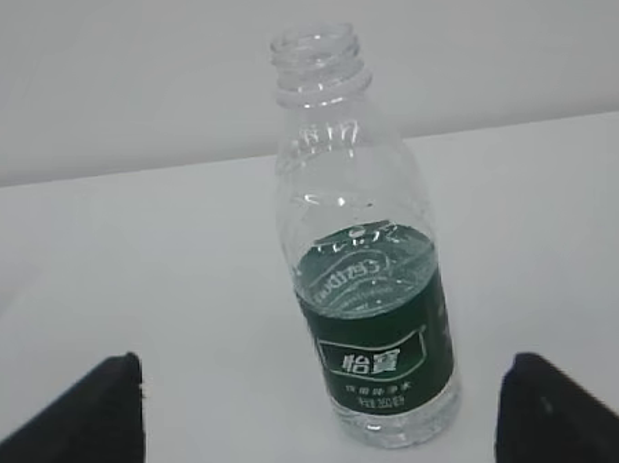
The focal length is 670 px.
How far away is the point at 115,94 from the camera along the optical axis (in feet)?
1.793

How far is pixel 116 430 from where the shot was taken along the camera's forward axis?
0.105 m

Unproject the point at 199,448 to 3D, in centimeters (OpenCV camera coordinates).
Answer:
(-5.1, 10.0, 31.2)

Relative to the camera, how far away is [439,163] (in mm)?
487

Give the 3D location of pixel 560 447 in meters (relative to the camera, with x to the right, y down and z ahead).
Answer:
(0.034, 0.030, 0.092)

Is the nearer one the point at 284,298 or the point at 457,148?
the point at 284,298

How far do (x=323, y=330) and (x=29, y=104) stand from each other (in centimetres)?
40.6

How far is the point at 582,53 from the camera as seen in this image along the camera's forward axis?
48.9cm

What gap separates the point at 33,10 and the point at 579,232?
412 mm

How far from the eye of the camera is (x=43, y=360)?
0.392 metres

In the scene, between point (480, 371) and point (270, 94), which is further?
point (270, 94)

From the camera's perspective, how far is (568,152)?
0.460 metres

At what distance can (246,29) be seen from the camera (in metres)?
0.503

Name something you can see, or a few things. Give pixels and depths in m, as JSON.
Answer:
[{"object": "bottle", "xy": [367, 292], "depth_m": 0.244}]

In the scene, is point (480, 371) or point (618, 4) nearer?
point (480, 371)

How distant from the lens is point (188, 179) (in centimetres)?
54.5

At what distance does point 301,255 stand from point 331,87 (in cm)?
6.3

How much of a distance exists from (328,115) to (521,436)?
0.141m
